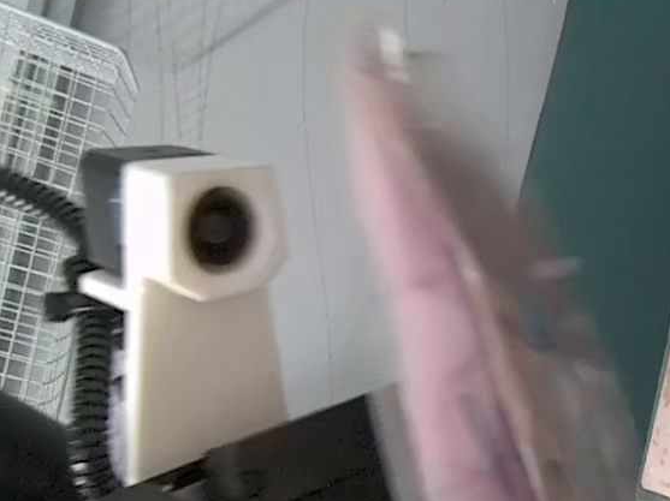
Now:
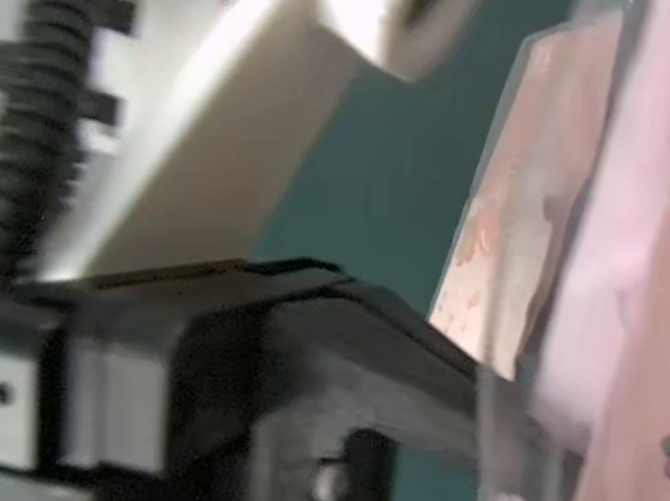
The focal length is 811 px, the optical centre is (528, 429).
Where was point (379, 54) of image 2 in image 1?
moved
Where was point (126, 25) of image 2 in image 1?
moved
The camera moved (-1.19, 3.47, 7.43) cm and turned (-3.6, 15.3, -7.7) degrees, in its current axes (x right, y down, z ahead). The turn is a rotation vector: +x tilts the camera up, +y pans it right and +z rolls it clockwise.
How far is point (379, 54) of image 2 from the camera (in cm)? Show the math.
Same point in image 1: it moved, so can't triangulate
Depth by eye ~ 12.1 cm
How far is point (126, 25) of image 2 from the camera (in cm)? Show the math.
Same point in image 1: it moved, so can't triangulate
Depth by eye ~ 12.1 cm
